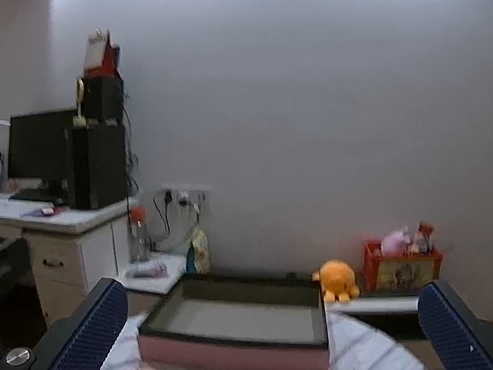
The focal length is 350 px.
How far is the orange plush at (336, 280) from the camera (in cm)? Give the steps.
True size ≈ 17.6 cm
Edge pixels: (326, 262), (347, 301)
Apparent size = √((347 - 326)² + (301 - 262)²) = 44 px
Distance from the camera = focal length × true size / apparent size = 350 × 17.6 / 44 = 140.0 cm
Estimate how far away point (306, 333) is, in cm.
55.2
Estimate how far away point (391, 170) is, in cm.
151.2
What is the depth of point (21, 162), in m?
1.53
